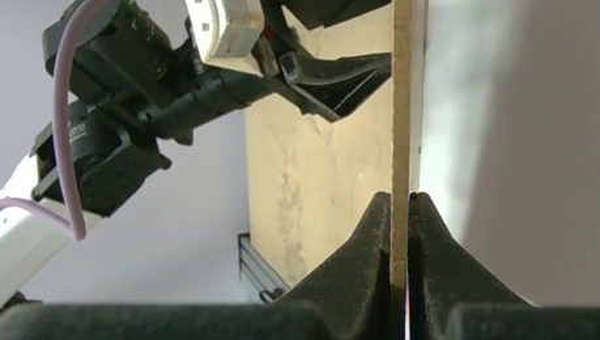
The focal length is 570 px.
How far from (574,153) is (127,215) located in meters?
0.788

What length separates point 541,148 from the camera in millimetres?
350

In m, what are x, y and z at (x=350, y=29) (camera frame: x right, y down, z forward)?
(0.053, -0.143, 0.573)

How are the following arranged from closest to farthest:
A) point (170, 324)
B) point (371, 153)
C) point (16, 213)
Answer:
1. point (170, 324)
2. point (16, 213)
3. point (371, 153)

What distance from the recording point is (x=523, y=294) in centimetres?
38.5

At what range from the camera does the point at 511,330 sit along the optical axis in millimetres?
32

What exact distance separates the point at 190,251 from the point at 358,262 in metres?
0.969

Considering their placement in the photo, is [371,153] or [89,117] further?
[371,153]

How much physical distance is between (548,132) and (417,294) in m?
0.303

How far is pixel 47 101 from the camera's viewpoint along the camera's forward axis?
2.936 feet

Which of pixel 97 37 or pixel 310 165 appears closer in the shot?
pixel 97 37

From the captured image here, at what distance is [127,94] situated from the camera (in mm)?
424

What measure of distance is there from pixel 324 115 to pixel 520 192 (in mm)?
162

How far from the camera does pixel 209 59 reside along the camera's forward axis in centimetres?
36.8

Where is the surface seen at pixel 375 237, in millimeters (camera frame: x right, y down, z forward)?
(15, 13, 107)

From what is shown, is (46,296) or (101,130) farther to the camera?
(46,296)

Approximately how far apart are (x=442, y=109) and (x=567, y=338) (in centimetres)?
43.4

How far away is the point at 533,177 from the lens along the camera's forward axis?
0.361 meters

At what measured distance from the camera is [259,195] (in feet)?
3.078

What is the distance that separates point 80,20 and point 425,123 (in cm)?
26.5

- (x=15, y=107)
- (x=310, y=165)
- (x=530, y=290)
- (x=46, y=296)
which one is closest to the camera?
(x=530, y=290)

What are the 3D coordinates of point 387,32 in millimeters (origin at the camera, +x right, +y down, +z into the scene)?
(81, -126, 509)

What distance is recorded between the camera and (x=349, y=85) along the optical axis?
43.5cm
